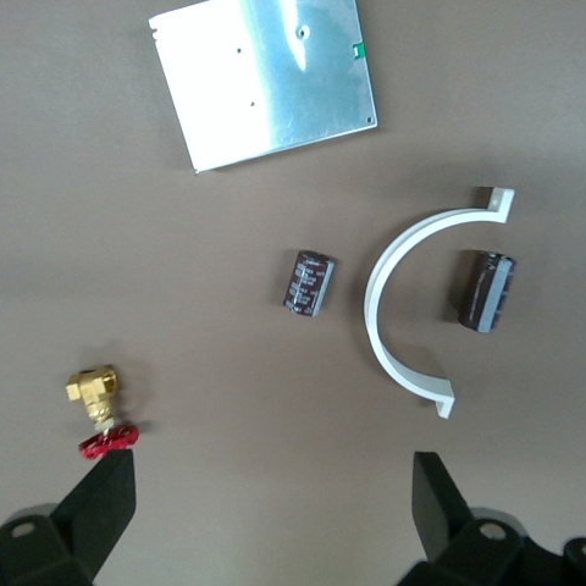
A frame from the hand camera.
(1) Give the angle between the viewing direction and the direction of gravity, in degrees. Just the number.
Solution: 19
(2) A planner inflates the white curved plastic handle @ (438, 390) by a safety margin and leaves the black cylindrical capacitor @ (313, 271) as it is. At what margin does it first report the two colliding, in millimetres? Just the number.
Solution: 30
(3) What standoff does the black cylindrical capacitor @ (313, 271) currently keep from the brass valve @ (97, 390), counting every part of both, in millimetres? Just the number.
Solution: 170
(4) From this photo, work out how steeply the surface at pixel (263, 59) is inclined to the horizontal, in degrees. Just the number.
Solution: 1
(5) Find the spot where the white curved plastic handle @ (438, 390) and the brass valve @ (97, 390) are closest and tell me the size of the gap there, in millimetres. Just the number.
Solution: 226
